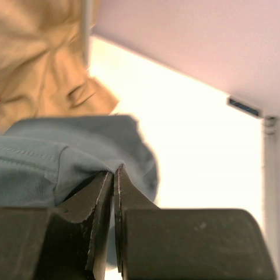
farther object (the beige garment near 13,52 | pixel 102,107): pixel 102,107
closer one (pixel 48,50, pixel 171,113): pixel 48,50
pixel 274,90 range from camera (centimetres): 64.3
the beige garment near 13,52–pixel 257,200 distance (centimetres): 58.6
deeper object, pixel 177,145 vs pixel 101,119: pixel 177,145
